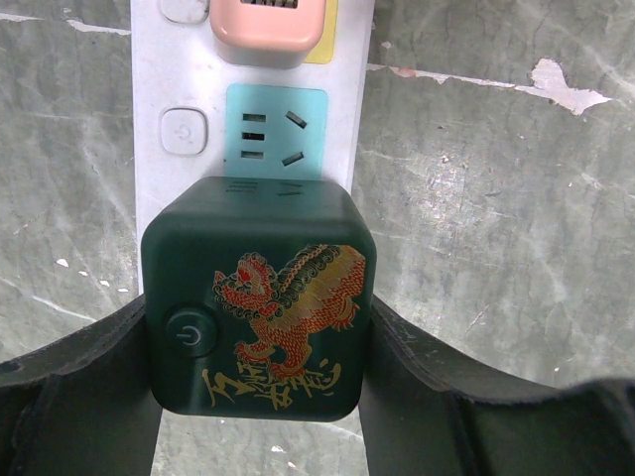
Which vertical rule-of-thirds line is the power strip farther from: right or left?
Right
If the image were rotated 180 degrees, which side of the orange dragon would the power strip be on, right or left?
Right
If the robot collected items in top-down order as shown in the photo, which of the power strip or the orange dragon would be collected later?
The orange dragon
